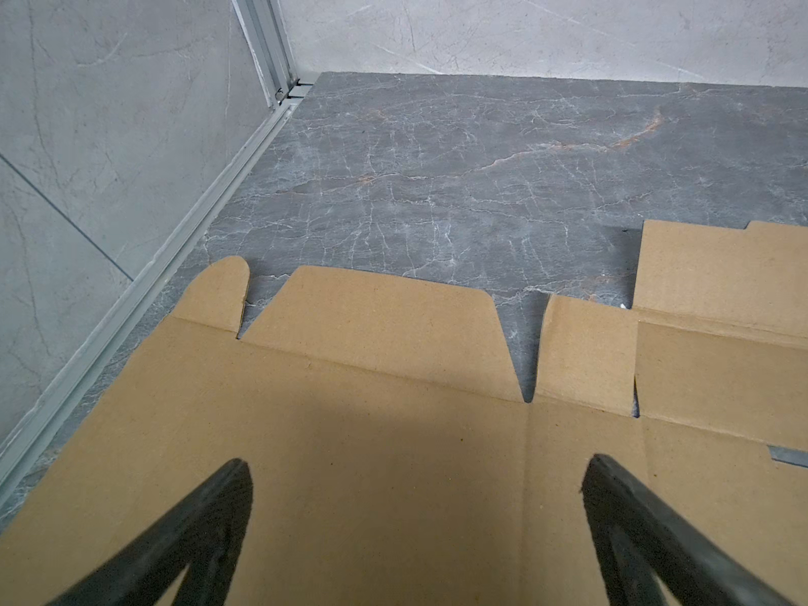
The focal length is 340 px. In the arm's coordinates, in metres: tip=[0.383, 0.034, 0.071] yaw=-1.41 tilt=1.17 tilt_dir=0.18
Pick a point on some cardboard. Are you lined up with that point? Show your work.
Cardboard: at (416, 478)
Going straight down, the gripper lands at: (422, 520)
Gap right in the picture ≈ -0.003 m
Gap up in the picture ≈ 0.015 m
Picture right, in the arm's axes = (cos(yaw), sin(yaw)) = (cos(-1.41), sin(-1.41)) = (0.160, -0.987)
Picture up, in the arm's axes = (-sin(yaw), cos(yaw)) = (0.987, 0.160)
Move = gap right * picture right + gap up * picture up = -0.003 * (0.160, -0.987) + 0.015 * (0.987, 0.160) = (0.014, 0.005) m
Target = tip + move = (0.383, 0.034) + (0.014, 0.005) = (0.397, 0.039) m
Length of the move = sqrt(0.014^2 + 0.005^2) = 0.015 m
Lined up (within 0.02 m)? 0.015 < 0.02, so yes
